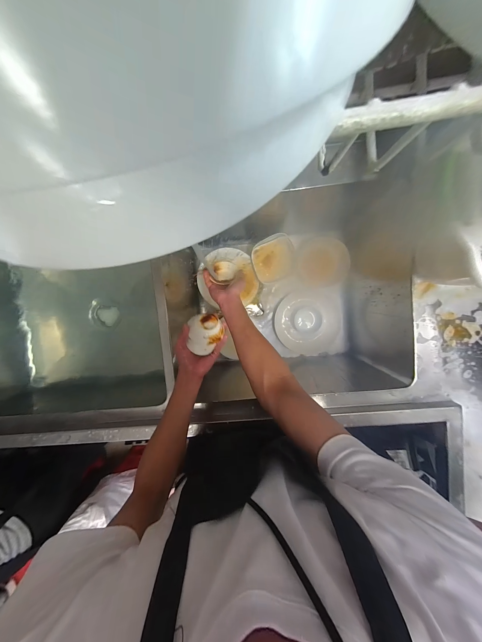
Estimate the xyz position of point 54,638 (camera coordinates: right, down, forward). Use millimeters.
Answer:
(-134, 228, 157)

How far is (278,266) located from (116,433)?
0.752 m

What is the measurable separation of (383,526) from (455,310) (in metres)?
0.561

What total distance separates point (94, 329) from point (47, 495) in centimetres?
65.9

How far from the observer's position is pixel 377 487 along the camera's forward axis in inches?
8.96

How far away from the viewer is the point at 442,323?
0.548 m

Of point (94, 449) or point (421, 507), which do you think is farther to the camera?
point (94, 449)

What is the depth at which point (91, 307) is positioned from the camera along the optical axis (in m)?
0.820

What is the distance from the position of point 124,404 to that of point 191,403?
0.483 meters

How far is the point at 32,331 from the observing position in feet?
2.376

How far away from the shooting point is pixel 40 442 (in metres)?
0.602

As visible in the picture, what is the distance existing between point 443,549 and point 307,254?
0.807 m

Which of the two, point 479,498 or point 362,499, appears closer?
point 362,499

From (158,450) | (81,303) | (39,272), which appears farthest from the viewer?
(81,303)

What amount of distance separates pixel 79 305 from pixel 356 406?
1.006 meters

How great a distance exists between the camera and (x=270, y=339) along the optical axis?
2.997 ft

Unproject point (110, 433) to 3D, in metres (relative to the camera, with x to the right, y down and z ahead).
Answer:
(-0.346, 0.298, 0.578)

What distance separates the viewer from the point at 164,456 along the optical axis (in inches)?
16.27

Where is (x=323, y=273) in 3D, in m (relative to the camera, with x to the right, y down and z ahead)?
(0.319, -0.182, 0.844)

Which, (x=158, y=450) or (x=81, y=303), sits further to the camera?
(x=81, y=303)

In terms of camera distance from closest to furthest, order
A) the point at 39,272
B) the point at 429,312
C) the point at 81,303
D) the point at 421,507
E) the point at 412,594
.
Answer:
the point at 412,594 < the point at 421,507 < the point at 429,312 < the point at 39,272 < the point at 81,303

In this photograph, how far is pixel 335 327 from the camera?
0.885 metres

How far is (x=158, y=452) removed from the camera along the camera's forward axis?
41.4cm
